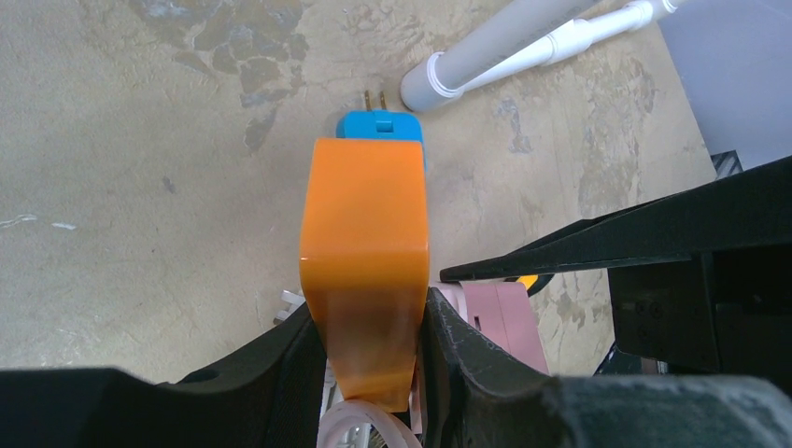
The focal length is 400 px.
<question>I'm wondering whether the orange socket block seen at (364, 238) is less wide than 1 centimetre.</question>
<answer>No</answer>
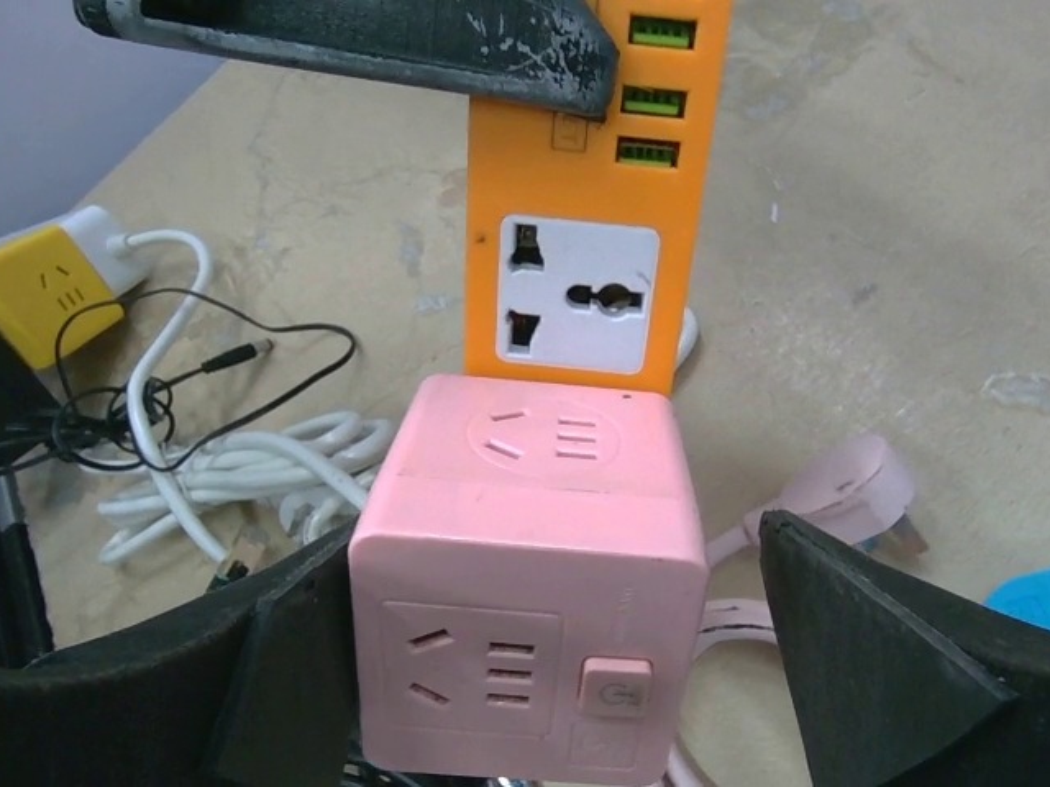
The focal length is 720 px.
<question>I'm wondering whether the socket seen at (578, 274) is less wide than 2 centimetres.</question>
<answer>No</answer>
